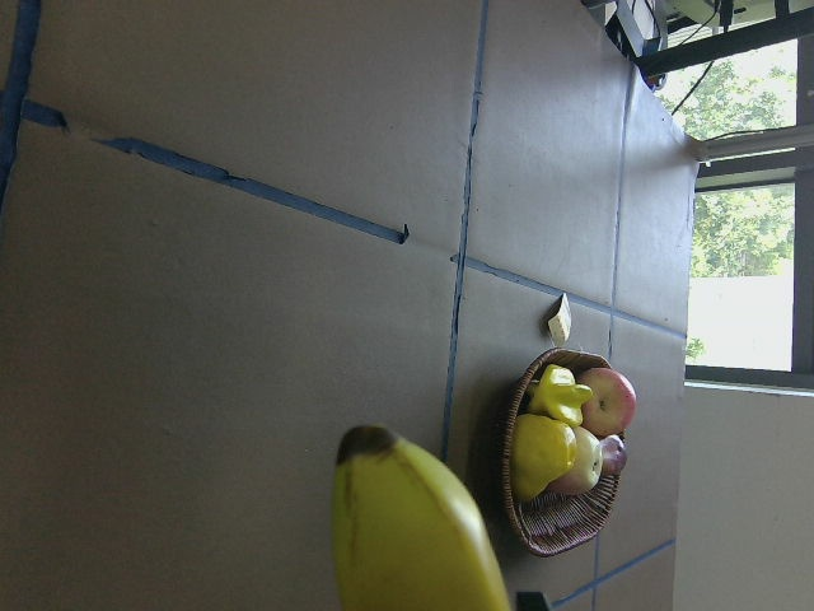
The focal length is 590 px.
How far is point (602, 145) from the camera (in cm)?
85.9
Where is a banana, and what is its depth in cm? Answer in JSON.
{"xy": [413, 550], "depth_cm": 17.3}
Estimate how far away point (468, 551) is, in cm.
17.5
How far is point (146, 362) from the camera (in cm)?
34.8
